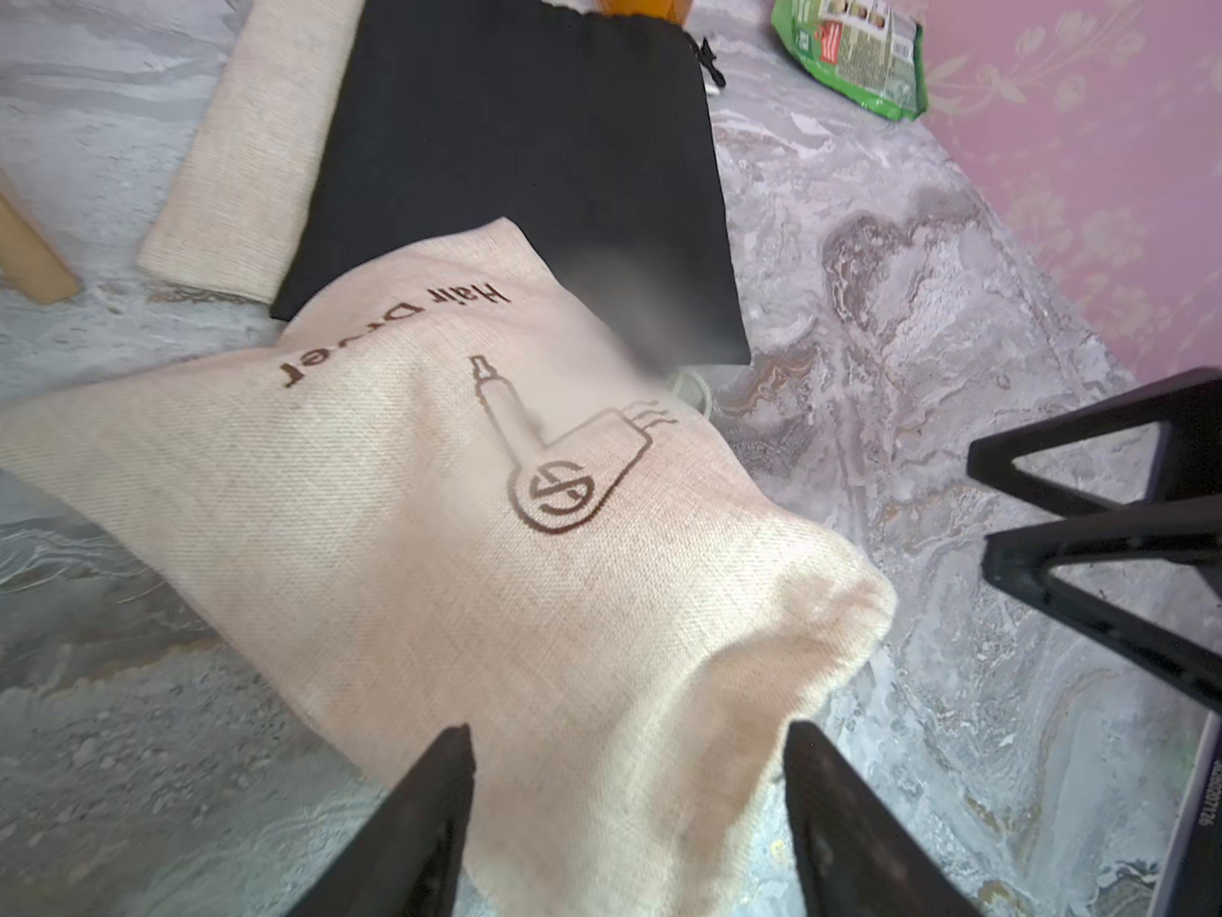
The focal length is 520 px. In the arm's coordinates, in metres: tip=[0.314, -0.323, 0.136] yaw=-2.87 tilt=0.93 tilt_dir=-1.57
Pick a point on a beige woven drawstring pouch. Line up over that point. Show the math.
Beige woven drawstring pouch: at (464, 531)
Where the gripper would land: (581, 736)
Error right in the picture ≈ -0.032 m
Error up in the picture ≈ 0.047 m
Picture right, in the arm's axes = (cos(yaw), sin(yaw)) = (cos(-2.87), sin(-2.87)) = (-0.963, -0.268)
Picture up, in the arm's axes = (-sin(yaw), cos(yaw)) = (0.268, -0.963)
Move = error right × picture right + error up × picture up = -0.032 × (-0.963, -0.268) + 0.047 × (0.268, -0.963) = (0.043, -0.037) m
New position = tip + move = (0.314, -0.323) + (0.043, -0.037) = (0.357, -0.360) m
Distance to move = √(0.043² + (-0.037)²) = 0.057 m
Already lined up (within 0.02 m)? 0.057 ≥ 0.02, so no
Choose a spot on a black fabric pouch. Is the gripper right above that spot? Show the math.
Black fabric pouch: at (526, 110)
Where the gripper would land: (581, 736)
Error right in the picture ≈ -0.026 m
Error up in the picture ≈ 0.287 m
Picture right, in the arm's axes = (cos(yaw), sin(yaw)) = (cos(-2.87), sin(-2.87)) = (-0.963, -0.268)
Picture up, in the arm's axes = (-sin(yaw), cos(yaw)) = (0.268, -0.963)
Move = error right × picture right + error up × picture up = -0.026 × (-0.963, -0.268) + 0.287 × (0.268, -0.963) = (0.102, -0.269) m
New position = tip + move = (0.314, -0.323) + (0.102, -0.269) = (0.416, -0.592) m
Distance to move = √(0.102² + (-0.269)²) = 0.288 m
Lined up (within 0.02 m)? 0.288 ≥ 0.02, so no
